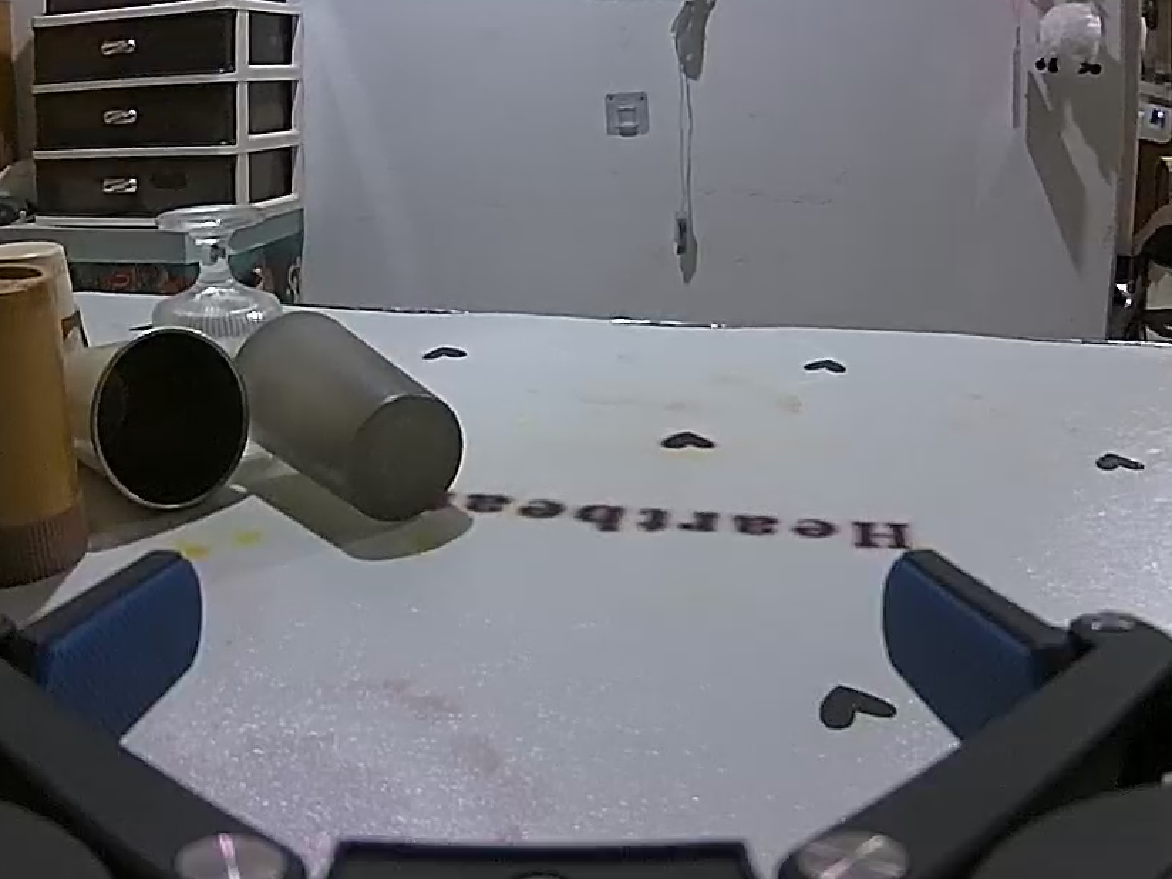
In camera coordinates, the worktop has a depth of 324 mm.
A grasp on the toppled grey cup requires a jaw opening of about 63 mm.
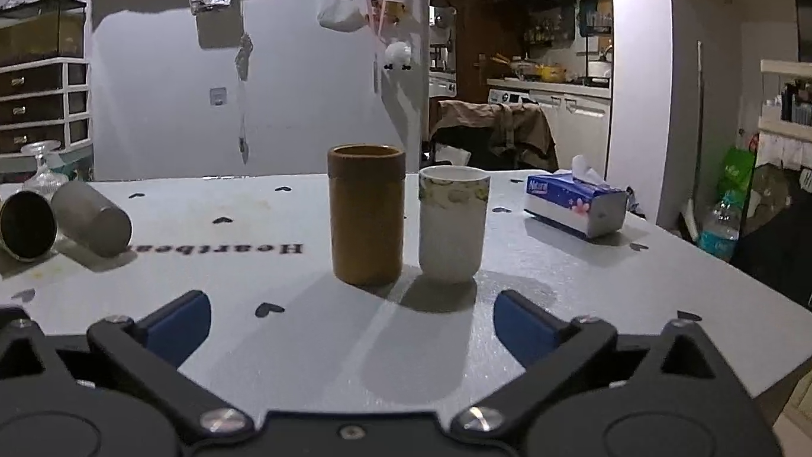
In camera coordinates, the white floral cup at column 453, row 224 has a depth of 363 mm.
A grasp on the white floral cup at column 453, row 224 requires a jaw opening of about 57 mm.
